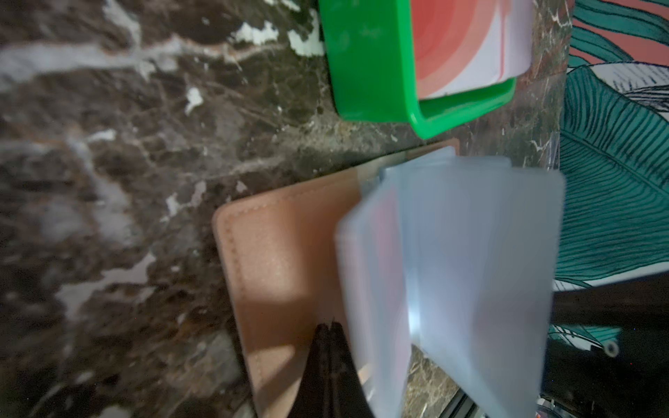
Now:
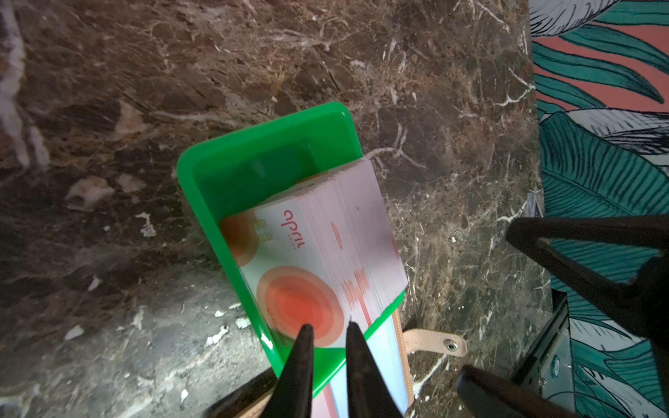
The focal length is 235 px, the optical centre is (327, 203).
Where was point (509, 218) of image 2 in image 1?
[537, 149]
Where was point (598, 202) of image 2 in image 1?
[605, 162]
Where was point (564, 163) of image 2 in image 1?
[577, 121]
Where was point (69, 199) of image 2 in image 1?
out of view
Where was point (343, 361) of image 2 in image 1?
[463, 115]
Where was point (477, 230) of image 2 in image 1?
[517, 139]
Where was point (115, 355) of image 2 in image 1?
out of view
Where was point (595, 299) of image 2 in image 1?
moved
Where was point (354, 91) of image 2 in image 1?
out of view
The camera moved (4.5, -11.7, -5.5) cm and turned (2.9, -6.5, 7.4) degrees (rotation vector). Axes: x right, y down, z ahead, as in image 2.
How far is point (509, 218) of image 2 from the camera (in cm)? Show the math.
Match in image 1: (537, 149)
Lens distortion: small
Without the rotation = (537, 149) rotated by (-2.9, 6.5, -7.4) degrees = (578, 125)
Shift in y = 125 - 218 = -93 px
Pixels from centre = 125 - 203 = -78 px
Depth = (focal length * move down - pixels from centre * move ahead) / shift = (235 * (-11.7) - (-78) * (-5.5)) / (-93) = (-2749.5 - 429) / (-93) = -3178.5 / (-93) = 34.2 cm
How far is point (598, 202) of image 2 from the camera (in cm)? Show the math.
Match in image 1: (605, 162)
Lens distortion: small
Without the rotation = (605, 162) rotated by (-2.9, 6.5, -7.4) degrees = (666, 126)
Shift in y = 126 - 202 = -76 px
Pixels from centre = 126 - 203 = -77 px
Depth = (focal length * move down - pixels from centre * move ahead) / shift = (235 * (-11.7) - (-77) * (-5.5)) / (-76) = (-2749.5 - 423.5) / (-76) = -3173 / (-76) = 41.8 cm
